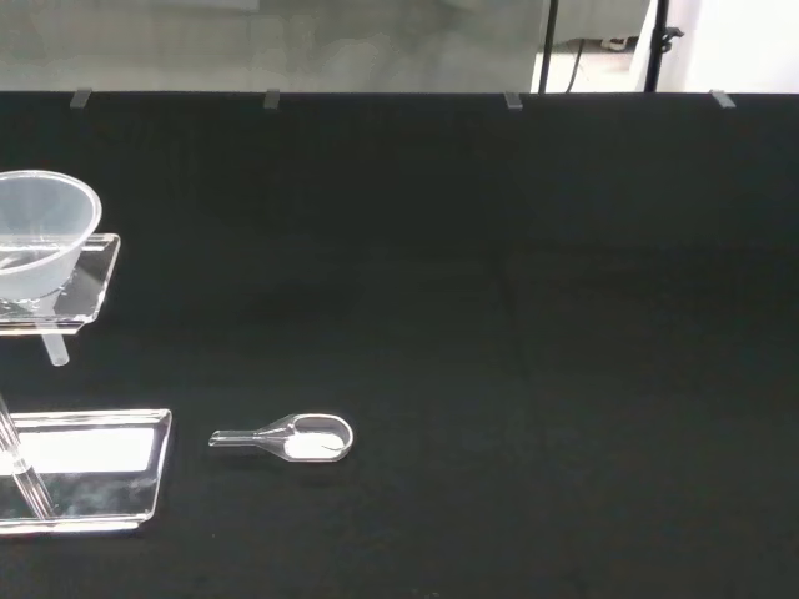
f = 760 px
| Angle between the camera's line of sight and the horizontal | 42 deg |
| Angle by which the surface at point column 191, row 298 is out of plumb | 90 deg |
